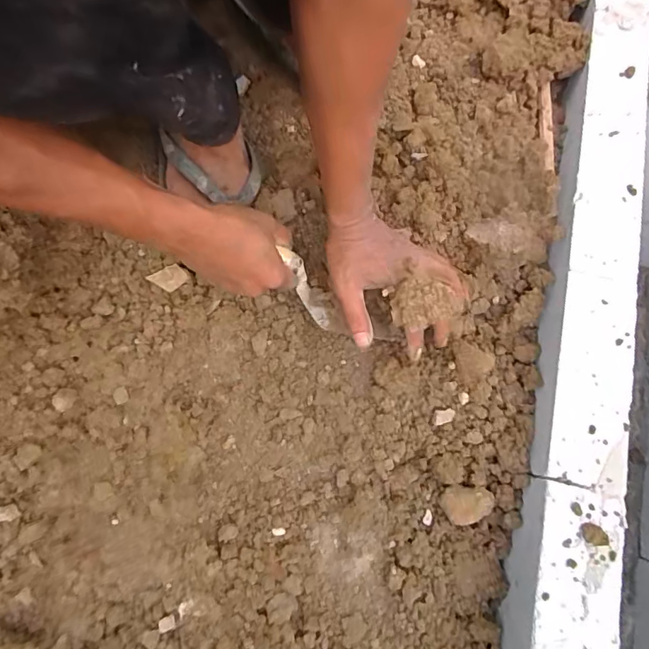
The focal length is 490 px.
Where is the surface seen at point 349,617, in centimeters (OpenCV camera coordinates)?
(2.6, 28.6, 50.5)

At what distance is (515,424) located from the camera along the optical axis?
527mm

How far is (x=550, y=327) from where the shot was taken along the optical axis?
540 millimetres

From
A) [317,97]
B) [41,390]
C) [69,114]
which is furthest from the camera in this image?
[41,390]

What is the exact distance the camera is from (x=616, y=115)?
1.848 ft

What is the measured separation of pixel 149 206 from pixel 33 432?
0.260m

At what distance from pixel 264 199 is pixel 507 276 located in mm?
303

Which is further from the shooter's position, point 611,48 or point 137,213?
point 611,48

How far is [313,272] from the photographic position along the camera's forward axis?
534mm

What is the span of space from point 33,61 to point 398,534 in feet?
1.705

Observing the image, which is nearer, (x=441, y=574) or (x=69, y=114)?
(x=69, y=114)

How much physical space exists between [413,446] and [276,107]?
1.447 ft

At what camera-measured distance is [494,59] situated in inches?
22.58

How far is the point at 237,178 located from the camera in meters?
0.536

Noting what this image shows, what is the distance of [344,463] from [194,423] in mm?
168

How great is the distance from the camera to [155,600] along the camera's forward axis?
1.549 feet

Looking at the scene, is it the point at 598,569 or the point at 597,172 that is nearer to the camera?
the point at 598,569

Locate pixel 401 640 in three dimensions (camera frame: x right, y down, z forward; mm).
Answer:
(76, 309, 504)

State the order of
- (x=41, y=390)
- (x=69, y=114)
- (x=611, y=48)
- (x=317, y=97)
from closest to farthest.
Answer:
(x=69, y=114)
(x=317, y=97)
(x=41, y=390)
(x=611, y=48)

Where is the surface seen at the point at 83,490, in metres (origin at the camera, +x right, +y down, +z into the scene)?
(-0.233, 0.160, 0.502)

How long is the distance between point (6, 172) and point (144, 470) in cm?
31.1

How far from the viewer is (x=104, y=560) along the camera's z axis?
0.474m

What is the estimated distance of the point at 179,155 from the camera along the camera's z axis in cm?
52.8
